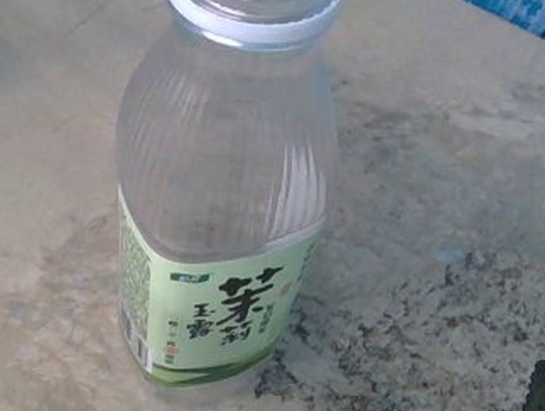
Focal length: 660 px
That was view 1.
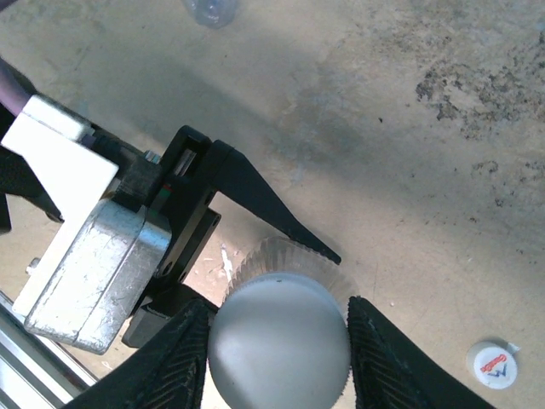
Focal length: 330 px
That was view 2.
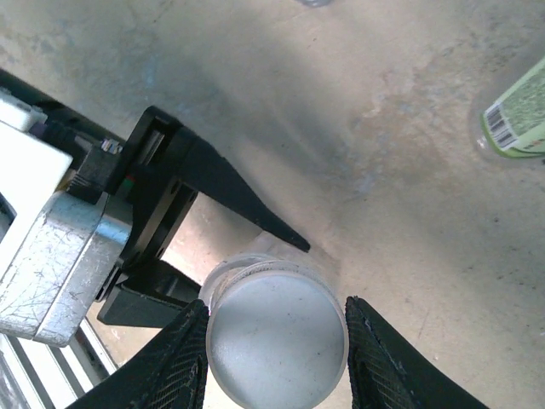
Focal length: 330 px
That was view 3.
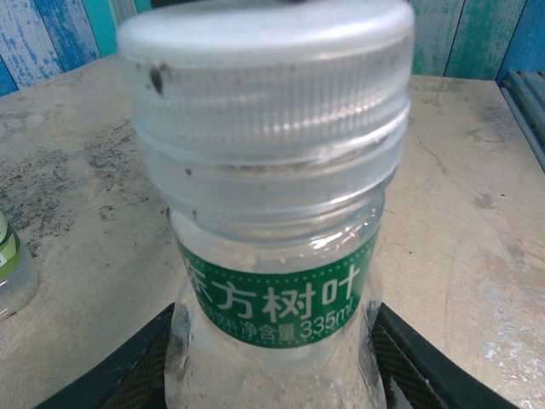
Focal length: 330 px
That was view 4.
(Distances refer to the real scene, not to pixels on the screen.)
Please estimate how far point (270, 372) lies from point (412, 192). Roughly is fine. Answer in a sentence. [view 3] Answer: Between point (270, 372) and point (412, 192), the distance is 213 millimeters.
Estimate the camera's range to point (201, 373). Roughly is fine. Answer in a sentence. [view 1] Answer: Point (201, 373) lies at roughly 247 millimeters from the camera.
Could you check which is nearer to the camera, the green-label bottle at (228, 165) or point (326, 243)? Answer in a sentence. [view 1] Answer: Between the green-label bottle at (228, 165) and point (326, 243), the one that comes first in depth is the green-label bottle at (228, 165).
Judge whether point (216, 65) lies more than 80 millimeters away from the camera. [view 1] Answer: yes
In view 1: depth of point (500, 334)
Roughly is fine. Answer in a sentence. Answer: The z-distance from the camera to point (500, 334) is 328 millimeters.
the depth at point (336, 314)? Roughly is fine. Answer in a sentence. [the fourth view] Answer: The range from the camera to point (336, 314) is 75 millimeters.
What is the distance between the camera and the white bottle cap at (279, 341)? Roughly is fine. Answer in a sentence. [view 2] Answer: The estimated depth of the white bottle cap at (279, 341) from the camera is 90 millimeters.
